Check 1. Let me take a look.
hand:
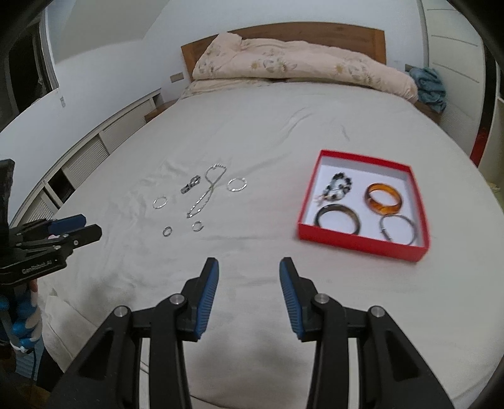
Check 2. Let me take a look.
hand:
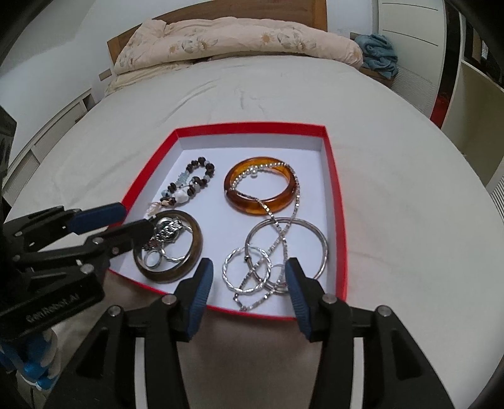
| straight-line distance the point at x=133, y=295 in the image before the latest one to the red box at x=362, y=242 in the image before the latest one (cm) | 35.9 |
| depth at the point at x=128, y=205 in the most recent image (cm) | 18.0 |
